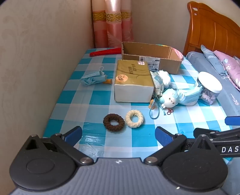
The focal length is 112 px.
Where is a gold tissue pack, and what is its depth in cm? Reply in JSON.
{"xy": [133, 80], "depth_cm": 26.7}
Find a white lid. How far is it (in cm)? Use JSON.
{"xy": [209, 88], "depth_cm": 25.3}
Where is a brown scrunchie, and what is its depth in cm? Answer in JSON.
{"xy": [113, 122], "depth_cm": 25.8}
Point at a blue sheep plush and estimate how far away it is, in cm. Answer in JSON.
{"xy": [170, 100], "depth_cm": 25.8}
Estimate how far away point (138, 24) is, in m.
0.993
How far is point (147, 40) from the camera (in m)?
1.118
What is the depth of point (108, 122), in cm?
24.4
